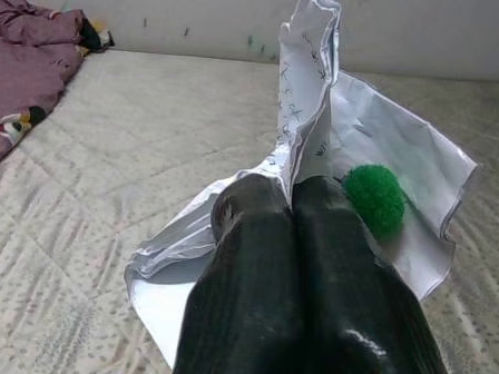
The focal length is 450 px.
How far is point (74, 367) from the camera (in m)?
0.491
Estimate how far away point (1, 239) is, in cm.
64.6
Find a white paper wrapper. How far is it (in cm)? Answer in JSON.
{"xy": [339, 125], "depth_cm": 12.2}
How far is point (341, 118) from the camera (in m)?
0.122
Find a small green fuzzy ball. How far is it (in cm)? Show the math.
Location: (373, 192)
Edges: (359, 166), (398, 230)
Size in the image = √((398 - 359)² + (230 - 166)²) = 75 px
Actual size ≈ 2.0 cm
Distance = focal length × actual size / size in the image = 450 × 2.0 / 75 = 12.0 cm
